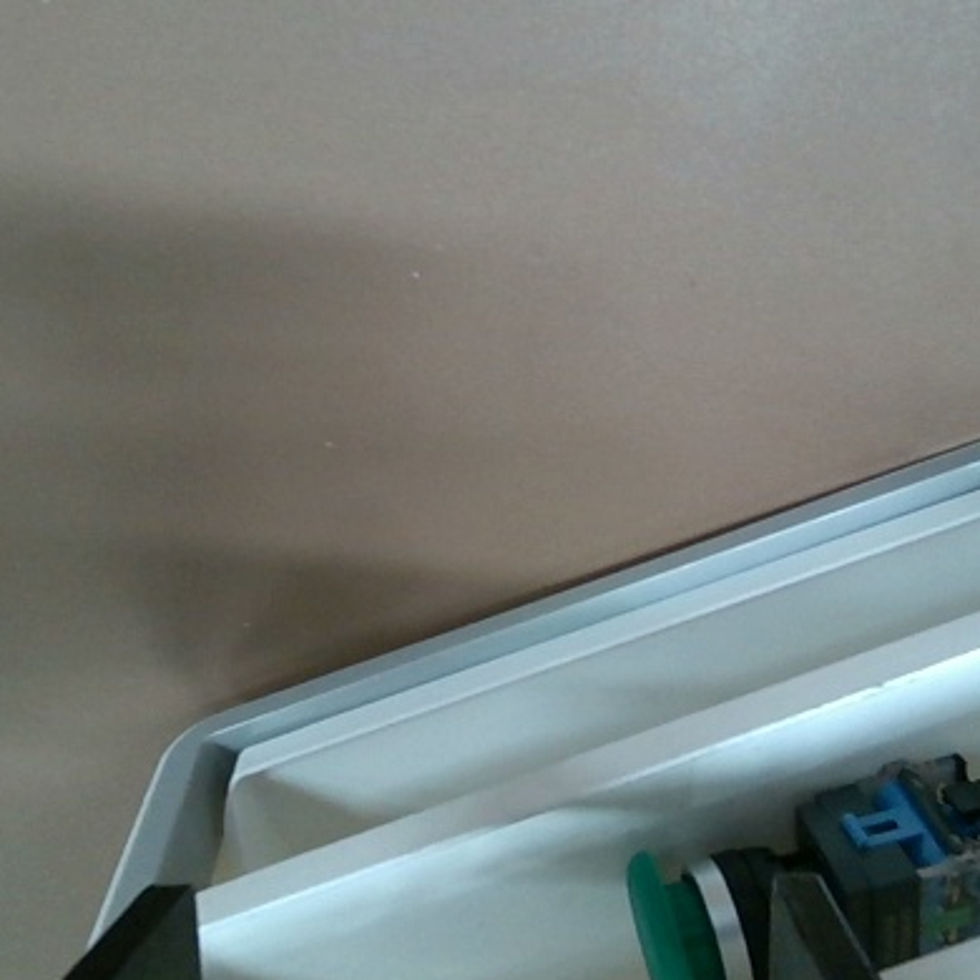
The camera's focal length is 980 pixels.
Question: How far apart are the fingertips and the green-capped button? (in centimeters) Leave out the unit.
Answer: 5

Question: What forward distance along the gripper's pointing direction separates the fingertips from the drawer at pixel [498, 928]? (in centimeters) Leave out the unit.
Answer: 4

Question: aligned with the drawer within 5 cm? Return a boolean.
Answer: true

